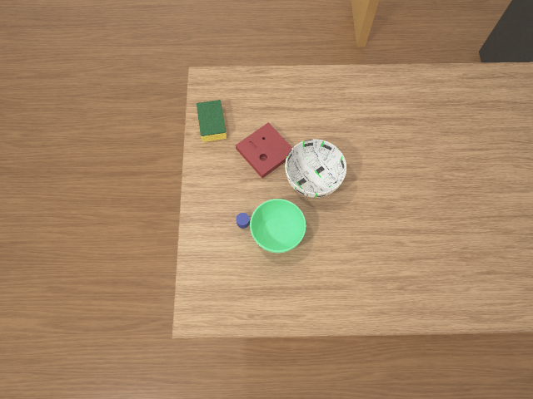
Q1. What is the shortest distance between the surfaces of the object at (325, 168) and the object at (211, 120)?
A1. 16.3 centimetres

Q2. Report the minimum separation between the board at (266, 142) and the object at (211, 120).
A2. 3.5 centimetres

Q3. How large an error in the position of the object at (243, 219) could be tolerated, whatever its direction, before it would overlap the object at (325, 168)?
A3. 11.4 centimetres

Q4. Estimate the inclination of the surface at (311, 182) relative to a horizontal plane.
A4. 0°

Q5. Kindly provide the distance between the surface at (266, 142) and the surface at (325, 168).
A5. 14.8 centimetres

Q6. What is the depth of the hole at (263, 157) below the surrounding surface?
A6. 1.1 centimetres

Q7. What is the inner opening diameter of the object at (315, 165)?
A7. 12.8 centimetres

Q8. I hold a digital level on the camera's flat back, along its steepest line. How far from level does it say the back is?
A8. 22°

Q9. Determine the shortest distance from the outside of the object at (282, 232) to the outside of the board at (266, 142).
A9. 7.7 centimetres

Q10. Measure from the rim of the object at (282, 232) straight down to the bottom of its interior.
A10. 4.4 centimetres

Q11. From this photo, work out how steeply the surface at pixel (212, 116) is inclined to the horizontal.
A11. 0°

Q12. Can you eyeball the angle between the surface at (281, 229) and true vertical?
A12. 90°

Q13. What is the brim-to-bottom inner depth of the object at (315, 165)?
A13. 5.9 centimetres

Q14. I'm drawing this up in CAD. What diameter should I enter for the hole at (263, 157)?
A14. 1.8 centimetres

